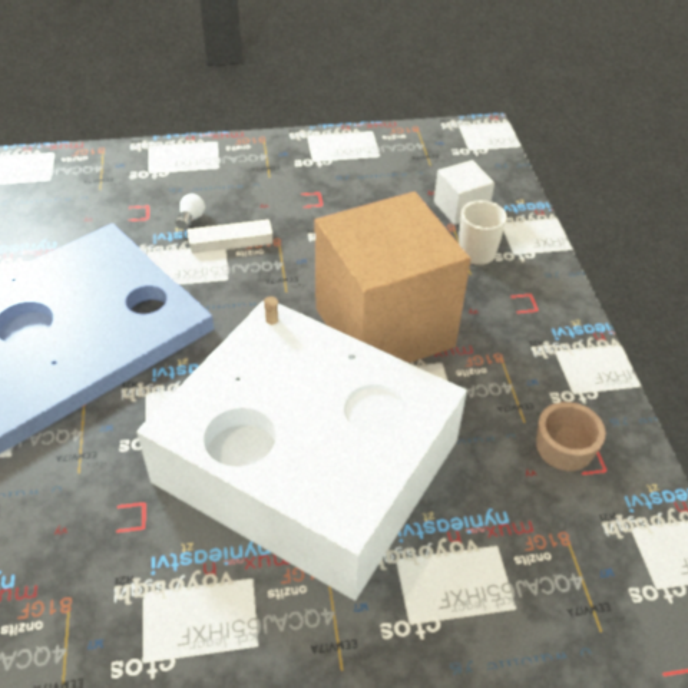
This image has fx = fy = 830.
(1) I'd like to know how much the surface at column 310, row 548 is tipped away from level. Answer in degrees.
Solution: 90
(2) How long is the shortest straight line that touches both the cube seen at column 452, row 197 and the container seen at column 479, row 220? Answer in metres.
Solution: 0.021
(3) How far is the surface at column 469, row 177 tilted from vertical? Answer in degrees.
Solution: 90
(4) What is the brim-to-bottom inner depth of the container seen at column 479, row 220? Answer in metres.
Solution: 0.038
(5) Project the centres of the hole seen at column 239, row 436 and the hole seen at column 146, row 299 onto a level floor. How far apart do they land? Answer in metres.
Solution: 0.180
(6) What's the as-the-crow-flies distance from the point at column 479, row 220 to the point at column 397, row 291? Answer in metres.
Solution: 0.179
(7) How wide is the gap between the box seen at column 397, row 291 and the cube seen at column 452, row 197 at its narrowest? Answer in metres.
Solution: 0.085
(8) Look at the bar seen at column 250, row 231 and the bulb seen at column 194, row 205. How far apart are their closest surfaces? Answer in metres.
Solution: 0.007
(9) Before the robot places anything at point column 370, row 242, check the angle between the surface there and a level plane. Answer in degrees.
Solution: 0
